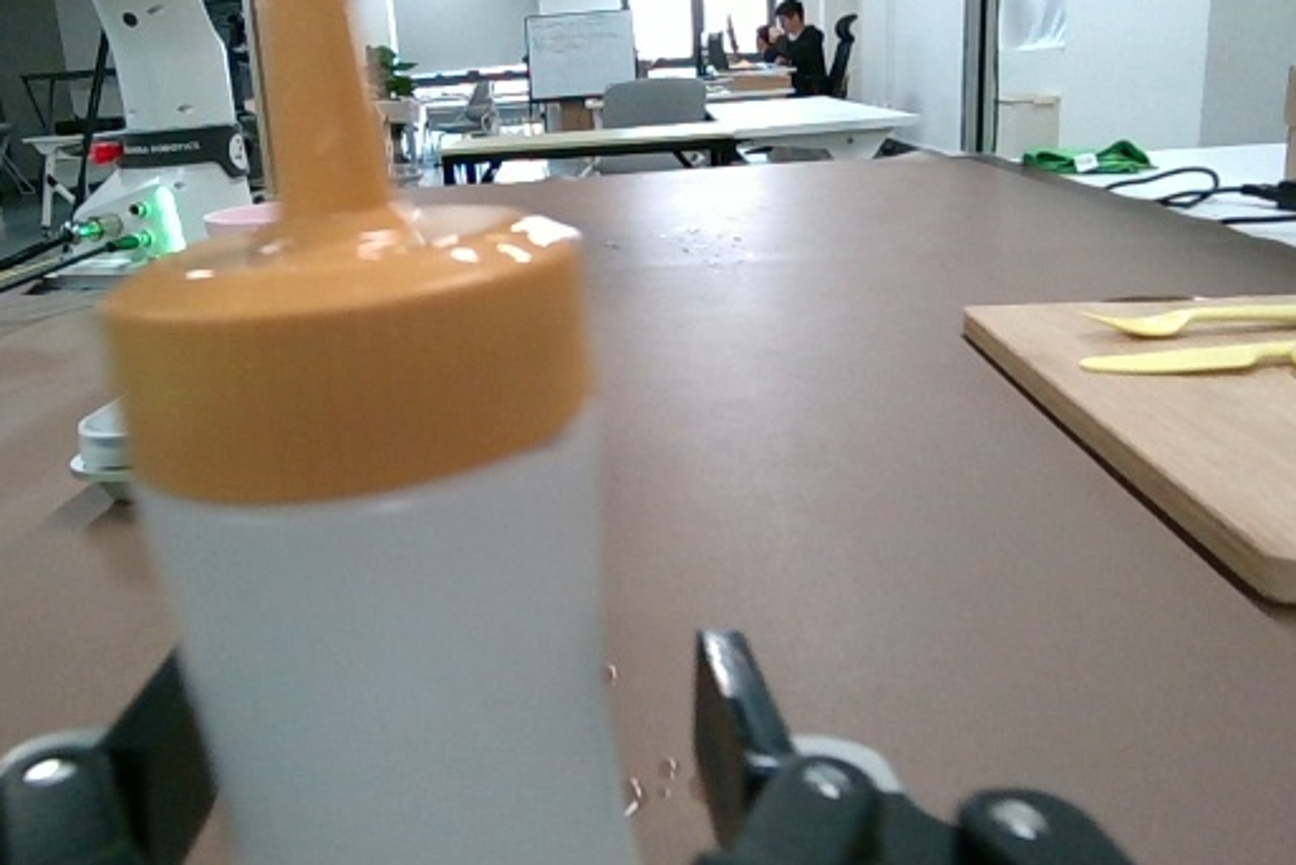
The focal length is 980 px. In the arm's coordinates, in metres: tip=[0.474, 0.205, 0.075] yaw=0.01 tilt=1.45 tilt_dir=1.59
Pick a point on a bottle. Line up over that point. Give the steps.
Bottle: pixel (356, 382)
Going straight down, the gripper lands: below the picture
Error right in the picture ≈ 0.001 m
Error up in the picture ≈ -0.068 m, ignoring height (the point only appears above the landing spot because of the viewpoint)
Picture right, in the arm's axes = (cos(yaw), sin(yaw)) = (cos(0.01), sin(0.01)) = (1.000, 0.010)
Picture up, in the arm's axes = (-sin(yaw), cos(yaw)) = (-0.010, 1.000)
Move = error right * picture right + error up * picture up = 0.001 * (1.000, 0.010) + (-0.068) * (-0.010, 1.000) = (0.002, -0.068) m
New position = tip + move = (0.474, 0.205) + (0.002, -0.068) = (0.476, 0.137) m
Distance to move = sqrt(0.002^2 + (-0.068)^2) = 0.068 m
Already lined up (within 0.02 m)? 0.068 >= 0.02, so no
